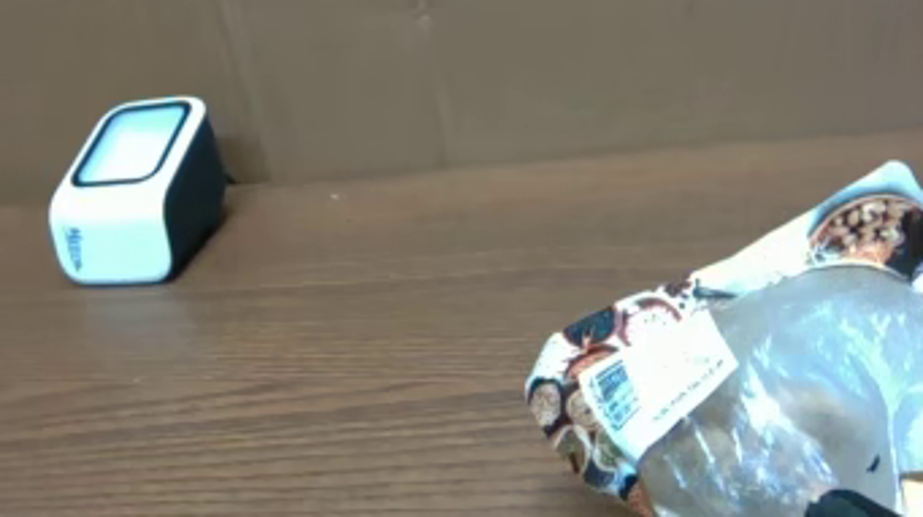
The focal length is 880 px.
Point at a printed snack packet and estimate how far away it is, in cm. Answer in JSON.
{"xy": [753, 388], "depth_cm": 25.1}
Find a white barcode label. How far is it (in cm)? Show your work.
Position in the image: (656, 377)
Endpoints: (602, 421), (724, 340)
Apparent size = sqrt((724 - 602)^2 + (421 - 340)^2) = 146 px
True size ≈ 4.6 cm
Depth = focal length * true size / apparent size = 880 * 4.6 / 146 = 27.7 cm
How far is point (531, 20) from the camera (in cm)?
59.5
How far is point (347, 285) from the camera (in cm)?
52.8
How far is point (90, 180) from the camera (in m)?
0.595
